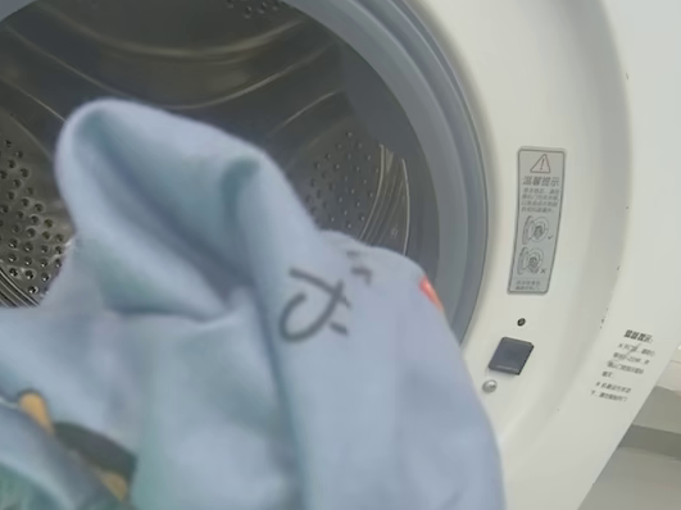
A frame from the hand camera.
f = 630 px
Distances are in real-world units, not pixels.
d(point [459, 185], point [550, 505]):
0.231 meters
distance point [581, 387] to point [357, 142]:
0.197 meters
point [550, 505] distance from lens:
0.416 meters
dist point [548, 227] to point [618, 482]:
1.156 meters
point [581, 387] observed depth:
0.387 meters
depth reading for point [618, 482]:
1.306 meters
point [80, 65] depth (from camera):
0.359 meters
